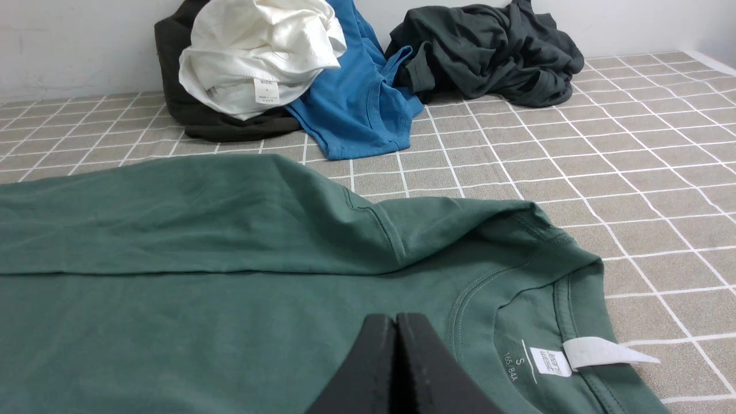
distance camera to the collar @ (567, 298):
34.4 centimeters
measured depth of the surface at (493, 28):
61.4 centimeters
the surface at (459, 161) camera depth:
51.5 centimeters
